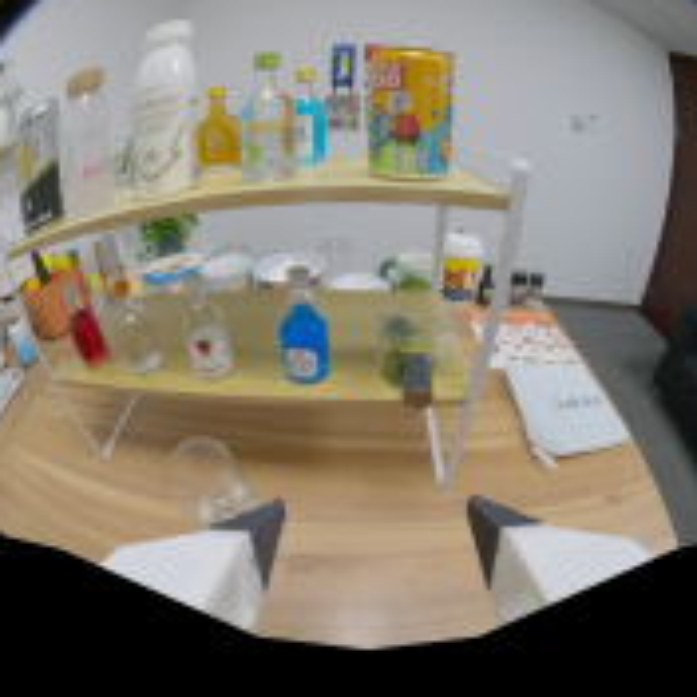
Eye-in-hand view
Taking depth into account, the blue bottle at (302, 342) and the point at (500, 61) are 214 centimeters apart.
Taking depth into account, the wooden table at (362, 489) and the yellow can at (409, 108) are 38 centimeters apart.
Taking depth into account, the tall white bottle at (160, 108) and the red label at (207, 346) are 20 centimeters apart.
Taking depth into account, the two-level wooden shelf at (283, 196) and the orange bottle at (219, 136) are 17 centimeters apart.
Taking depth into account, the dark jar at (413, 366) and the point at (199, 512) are 21 centimeters apart.
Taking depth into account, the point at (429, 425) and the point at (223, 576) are 41 centimeters apart.
